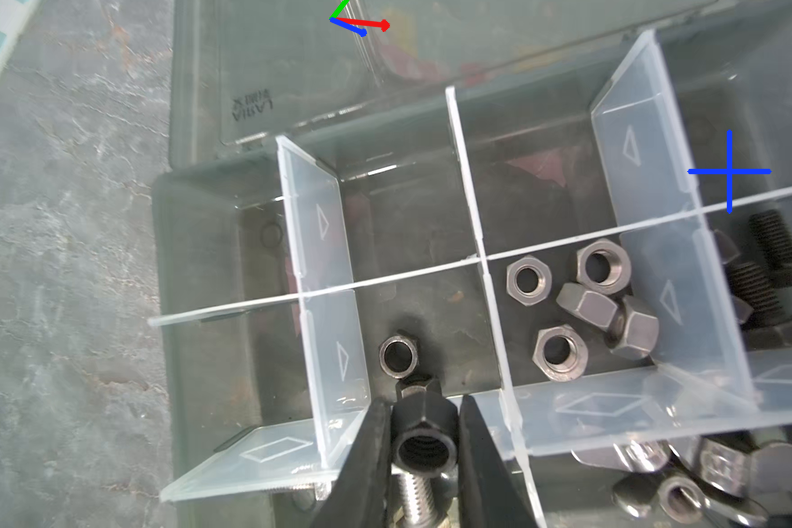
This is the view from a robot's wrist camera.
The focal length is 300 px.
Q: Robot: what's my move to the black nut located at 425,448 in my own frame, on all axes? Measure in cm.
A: 0.1 cm right / 0.0 cm down / 0.8 cm back
